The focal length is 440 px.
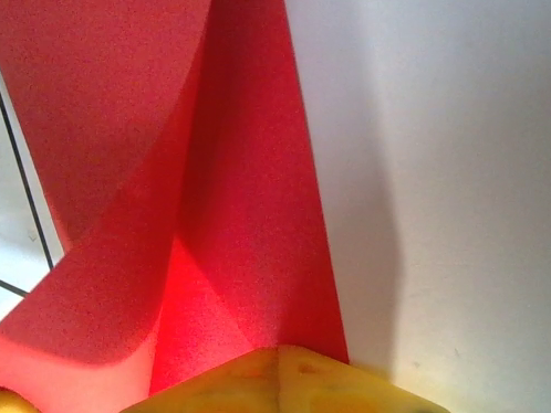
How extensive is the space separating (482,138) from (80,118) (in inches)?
3.75

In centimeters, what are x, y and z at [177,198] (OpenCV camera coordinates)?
(-2.1, -0.2, 9.5)

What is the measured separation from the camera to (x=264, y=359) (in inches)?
3.24

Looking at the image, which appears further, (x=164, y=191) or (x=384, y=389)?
(x=164, y=191)

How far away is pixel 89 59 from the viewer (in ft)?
0.332

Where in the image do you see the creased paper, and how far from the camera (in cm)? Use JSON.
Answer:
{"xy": [247, 215], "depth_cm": 8.5}

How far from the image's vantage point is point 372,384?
2.85 inches

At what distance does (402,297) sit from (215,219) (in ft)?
0.133

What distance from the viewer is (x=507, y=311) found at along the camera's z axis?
62 mm

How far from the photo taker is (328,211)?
0.075 metres

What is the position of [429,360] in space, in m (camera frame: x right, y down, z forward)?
(0.025, 0.025, 0.072)

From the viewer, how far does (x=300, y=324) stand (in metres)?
0.086

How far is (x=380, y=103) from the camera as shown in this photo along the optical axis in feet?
0.208

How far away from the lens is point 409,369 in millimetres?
75

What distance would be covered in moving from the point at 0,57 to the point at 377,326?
5.03 inches

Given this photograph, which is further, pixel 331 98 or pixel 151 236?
pixel 151 236

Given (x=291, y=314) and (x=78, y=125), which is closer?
(x=291, y=314)
